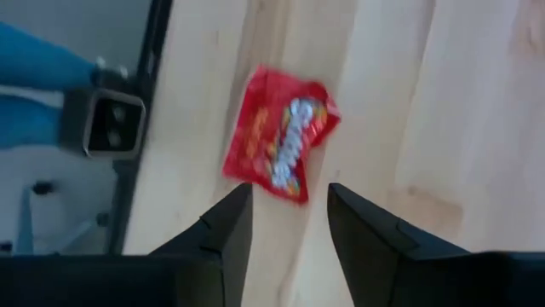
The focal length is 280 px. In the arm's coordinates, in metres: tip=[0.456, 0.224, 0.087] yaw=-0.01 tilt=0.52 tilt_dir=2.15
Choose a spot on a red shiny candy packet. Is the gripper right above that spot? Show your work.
Red shiny candy packet: at (288, 116)
Going straight down, the gripper lands at: (324, 186)
Offset right in the picture ≈ -0.021 m
Offset up in the picture ≈ 0.047 m
Picture right, in the arm's axes = (cos(yaw), sin(yaw)) = (cos(-0.01), sin(-0.01)) = (1.000, -0.010)
Picture up, in the arm's axes = (-sin(yaw), cos(yaw)) = (0.010, 1.000)
Move = offset right * picture right + offset up * picture up = -0.021 * (1.000, -0.010) + 0.047 * (0.010, 1.000) = (-0.021, 0.047) m
Goal = tip + move = (0.456, 0.224) + (-0.021, 0.047) = (0.435, 0.271) m
Length of the move = sqrt((-0.021)^2 + 0.047^2) = 0.051 m
Lined up (within 0.02 m)? 0.051 >= 0.02, so no
